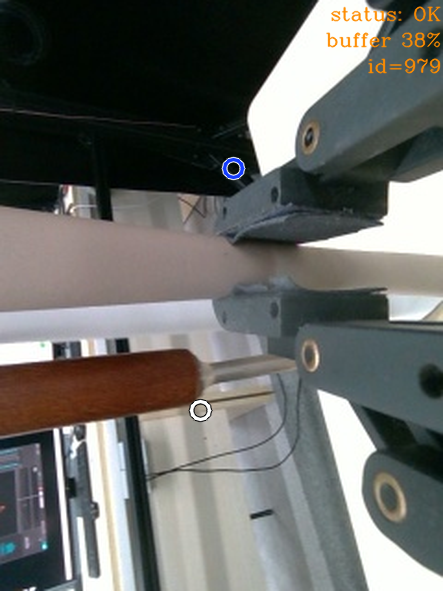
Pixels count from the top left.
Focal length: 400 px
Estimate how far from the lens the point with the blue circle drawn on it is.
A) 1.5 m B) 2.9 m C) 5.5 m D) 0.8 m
A) 1.5 m
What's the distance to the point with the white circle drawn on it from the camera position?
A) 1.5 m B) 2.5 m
A) 1.5 m
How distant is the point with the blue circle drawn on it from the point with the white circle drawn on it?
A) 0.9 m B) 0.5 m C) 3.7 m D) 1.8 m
A) 0.9 m
